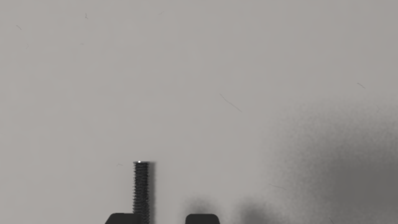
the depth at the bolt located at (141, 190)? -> 0.142 m
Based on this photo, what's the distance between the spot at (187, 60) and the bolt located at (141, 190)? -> 0.064 m
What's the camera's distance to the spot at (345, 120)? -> 0.144 m
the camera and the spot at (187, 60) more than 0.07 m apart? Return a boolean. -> True
